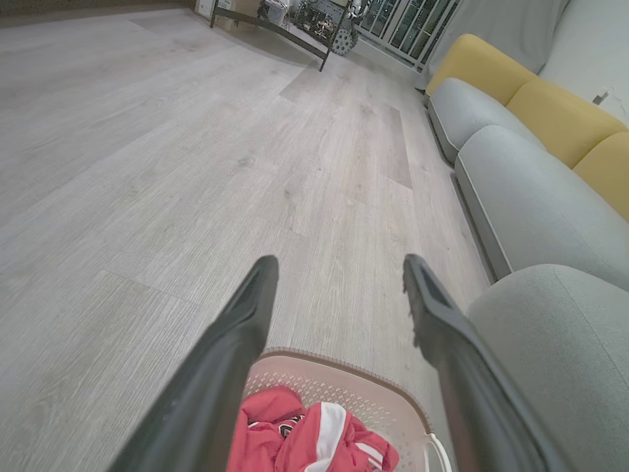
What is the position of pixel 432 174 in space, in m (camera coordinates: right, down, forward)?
(0.646, -0.338, 1.692)

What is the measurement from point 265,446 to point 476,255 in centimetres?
108.8

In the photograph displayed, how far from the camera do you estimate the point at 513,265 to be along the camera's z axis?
1.001 meters

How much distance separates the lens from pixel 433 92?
2.829 meters

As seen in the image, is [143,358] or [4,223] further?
[4,223]

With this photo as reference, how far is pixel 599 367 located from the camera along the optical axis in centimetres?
43.2

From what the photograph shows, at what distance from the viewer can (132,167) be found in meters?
0.845

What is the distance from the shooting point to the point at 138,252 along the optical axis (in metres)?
0.683

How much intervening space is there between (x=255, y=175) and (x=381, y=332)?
23.82 inches

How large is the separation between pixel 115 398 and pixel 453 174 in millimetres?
1859

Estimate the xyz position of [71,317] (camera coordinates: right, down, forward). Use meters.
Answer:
(-0.392, 0.132, 0.551)

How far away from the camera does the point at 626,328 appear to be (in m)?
0.475

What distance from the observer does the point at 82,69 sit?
1.080 m

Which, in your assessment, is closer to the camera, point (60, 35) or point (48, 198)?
point (48, 198)

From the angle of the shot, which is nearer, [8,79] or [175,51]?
[8,79]

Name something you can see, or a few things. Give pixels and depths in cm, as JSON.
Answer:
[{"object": "seat", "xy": [620, 367], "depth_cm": 42.1}, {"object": "basket", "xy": [377, 386], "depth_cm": 49.6}, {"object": "clothing", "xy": [306, 439], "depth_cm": 41.8}]

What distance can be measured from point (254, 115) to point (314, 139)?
26.5 centimetres

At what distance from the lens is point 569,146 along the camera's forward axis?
1.734m
